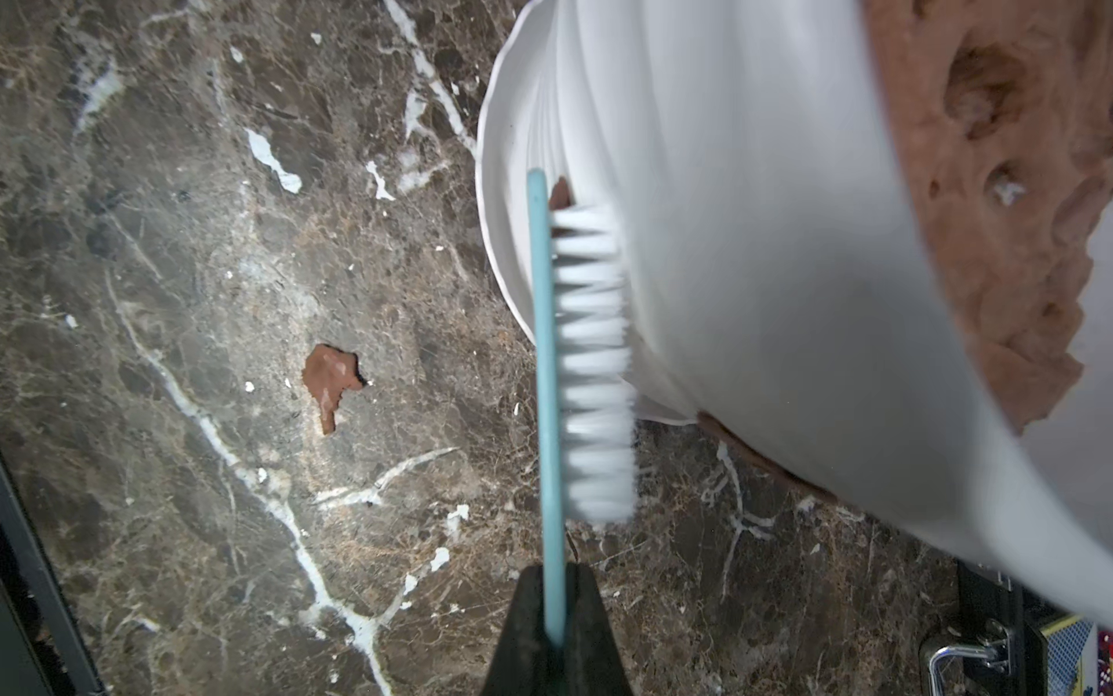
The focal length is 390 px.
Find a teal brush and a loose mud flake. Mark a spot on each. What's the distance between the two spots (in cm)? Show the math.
Teal brush: pixel (545, 362), depth: about 7.5 cm
Loose mud flake: pixel (331, 379), depth: about 18.7 cm
Offset in the image plane: about 10.5 cm
Depth offset = 18.7 - 7.5 = 11.2 cm
Total distance = sqrt(offset in the image plane^2 + depth offset^2) = sqrt(10.5^2 + 11.2^2) = 15.4 cm
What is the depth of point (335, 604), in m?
0.198
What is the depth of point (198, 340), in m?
0.178
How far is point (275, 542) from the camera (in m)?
0.191
